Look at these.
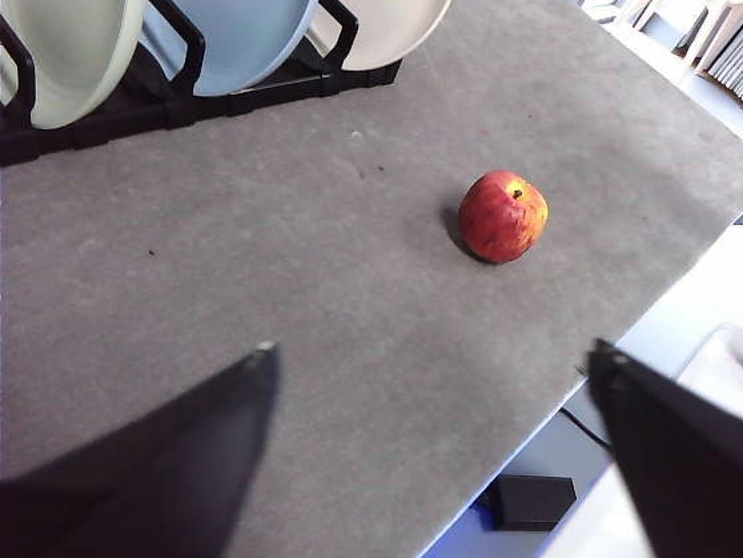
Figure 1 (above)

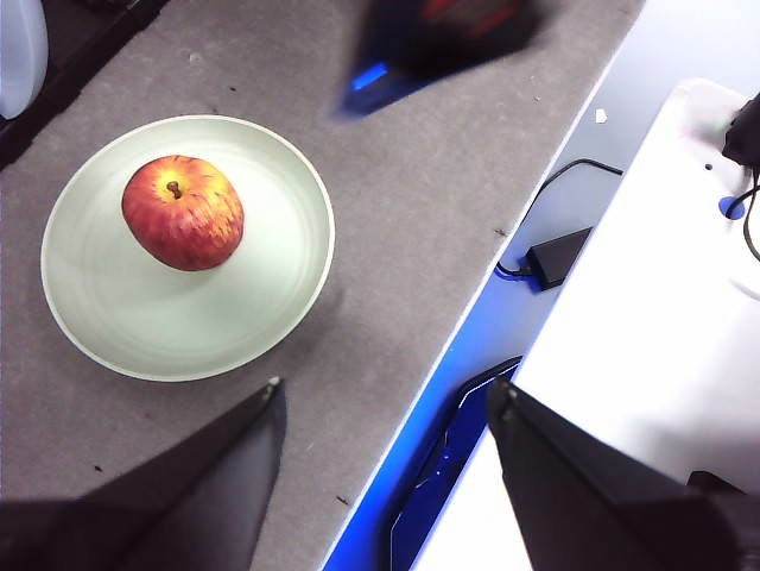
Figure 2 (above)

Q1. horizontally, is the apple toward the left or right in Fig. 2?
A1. left

